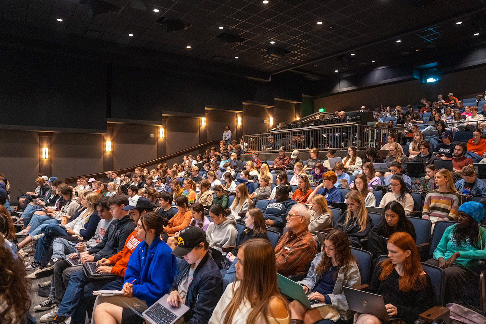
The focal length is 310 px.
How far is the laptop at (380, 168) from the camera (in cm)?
531.2
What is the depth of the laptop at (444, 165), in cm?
469.5
